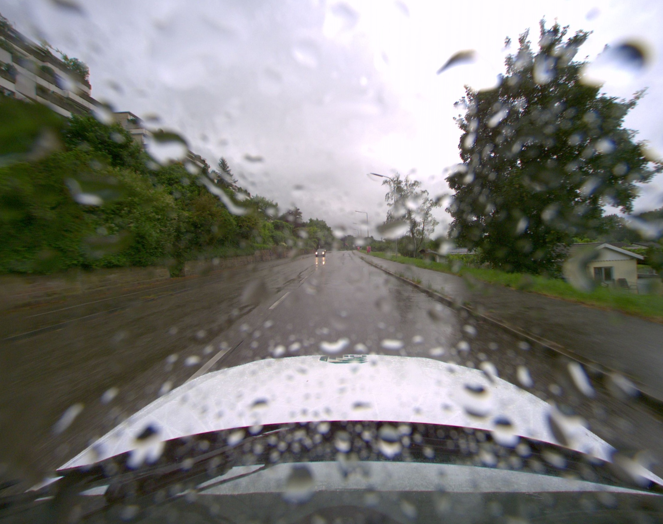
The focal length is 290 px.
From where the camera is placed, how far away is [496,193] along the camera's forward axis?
605 inches

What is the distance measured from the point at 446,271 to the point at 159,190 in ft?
50.3

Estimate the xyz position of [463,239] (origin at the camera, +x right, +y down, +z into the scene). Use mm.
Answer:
(8888, -1500, 18967)

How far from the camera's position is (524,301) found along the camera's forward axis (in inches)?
263

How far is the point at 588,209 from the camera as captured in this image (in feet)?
48.8

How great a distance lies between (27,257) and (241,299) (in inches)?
244

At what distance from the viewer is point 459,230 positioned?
19756 millimetres

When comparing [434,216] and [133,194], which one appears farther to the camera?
[434,216]

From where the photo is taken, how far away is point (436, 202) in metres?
48.9

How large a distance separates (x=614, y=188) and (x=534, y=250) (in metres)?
3.97

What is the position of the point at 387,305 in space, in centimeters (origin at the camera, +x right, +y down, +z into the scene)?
(146, 110, 749)

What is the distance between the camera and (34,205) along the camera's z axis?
929cm

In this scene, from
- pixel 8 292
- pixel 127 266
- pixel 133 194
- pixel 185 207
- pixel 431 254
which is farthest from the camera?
pixel 431 254

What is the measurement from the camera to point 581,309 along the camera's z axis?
5631 millimetres

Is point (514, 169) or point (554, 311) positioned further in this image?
point (514, 169)

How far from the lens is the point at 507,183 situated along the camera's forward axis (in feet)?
42.7

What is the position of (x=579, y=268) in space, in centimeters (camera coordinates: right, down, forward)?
(1563, 40, 1771)

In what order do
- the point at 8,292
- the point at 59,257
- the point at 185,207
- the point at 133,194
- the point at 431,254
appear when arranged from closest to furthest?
1. the point at 8,292
2. the point at 59,257
3. the point at 133,194
4. the point at 185,207
5. the point at 431,254

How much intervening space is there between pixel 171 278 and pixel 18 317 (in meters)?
8.93

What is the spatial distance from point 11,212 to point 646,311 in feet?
51.8

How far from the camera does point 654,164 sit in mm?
12273

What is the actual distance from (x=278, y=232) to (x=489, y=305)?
4348 cm
